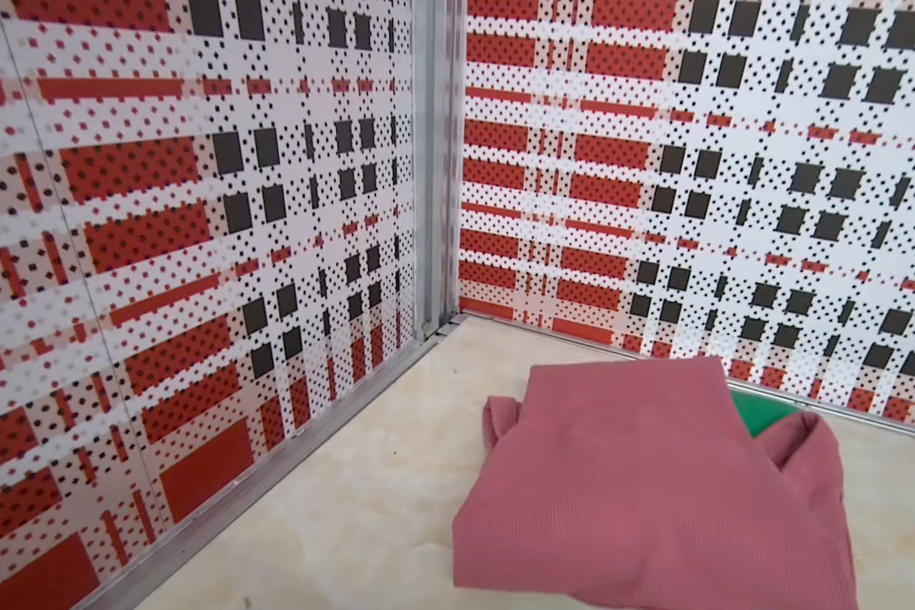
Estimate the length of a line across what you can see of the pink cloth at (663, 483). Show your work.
True size ≈ 18.5 cm
Endpoints: (488, 457), (844, 511)
Size in pixels = √((844 − 488)² + (511 − 457)²) = 360 px
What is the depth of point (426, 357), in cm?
44.7
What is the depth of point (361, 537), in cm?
27.9
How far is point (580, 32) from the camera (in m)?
0.426
